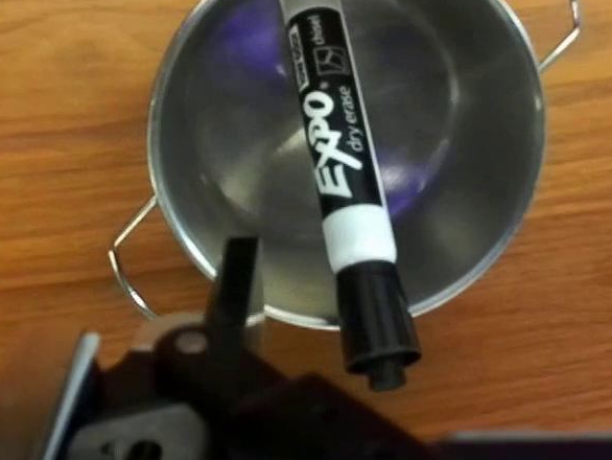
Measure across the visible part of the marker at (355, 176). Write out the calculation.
Real size ≈ 1.5 cm
Endpoints: (316, 186), (377, 172)
Apparent size = √((377 − 316)² + (186 − 172)²) = 63 px
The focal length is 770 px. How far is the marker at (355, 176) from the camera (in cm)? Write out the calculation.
Distance = focal length × real size ÷ apparent size = 770 × 1.5 ÷ 63 = 18.3 cm
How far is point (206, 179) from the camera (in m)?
0.237
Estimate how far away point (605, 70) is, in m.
0.258
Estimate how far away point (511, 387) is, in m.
0.276
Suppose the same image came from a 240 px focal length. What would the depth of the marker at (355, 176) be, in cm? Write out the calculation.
Distance = focal length × real size ÷ apparent size = 240 × 1.5 ÷ 63 = 5.7 cm
